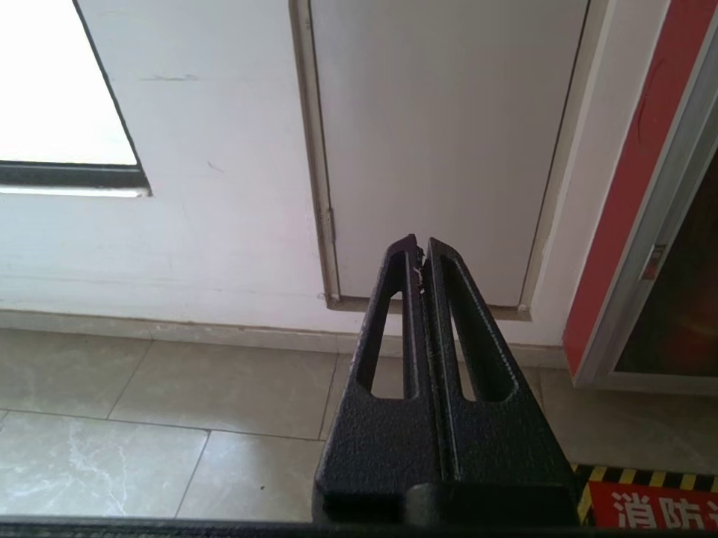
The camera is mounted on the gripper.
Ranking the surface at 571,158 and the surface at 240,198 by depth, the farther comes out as the surface at 240,198.
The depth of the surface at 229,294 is 1.4 m.
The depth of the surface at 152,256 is 1.4 m.
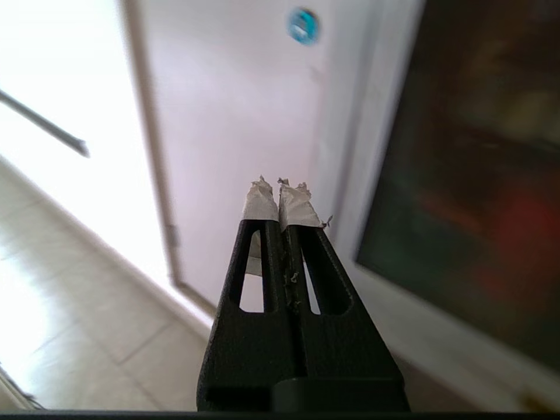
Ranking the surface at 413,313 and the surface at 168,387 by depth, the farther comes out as the surface at 168,387.
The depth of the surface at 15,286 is 1.6 m.
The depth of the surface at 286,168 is 0.8 m.
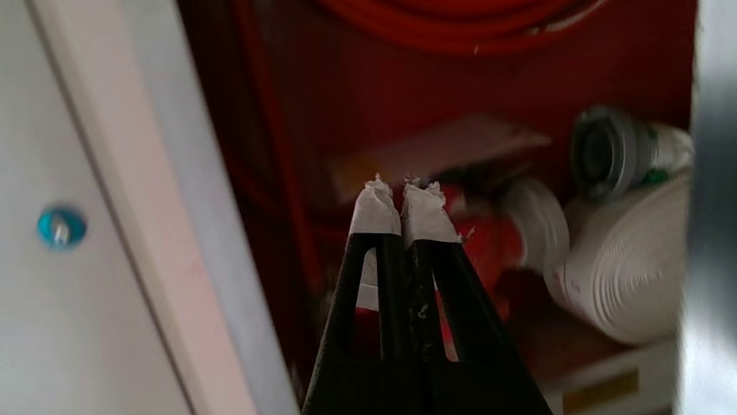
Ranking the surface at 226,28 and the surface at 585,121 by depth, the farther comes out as the surface at 585,121.
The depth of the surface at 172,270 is 0.6 m.
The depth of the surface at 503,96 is 0.6 m.
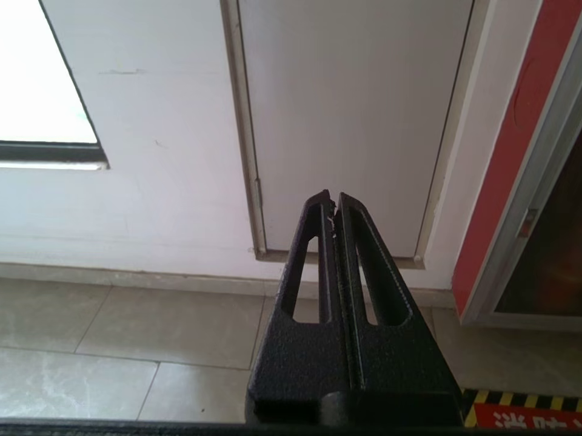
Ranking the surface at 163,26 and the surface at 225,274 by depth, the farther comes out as the surface at 225,274.
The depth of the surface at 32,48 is 1.0 m.
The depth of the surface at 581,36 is 0.6 m.
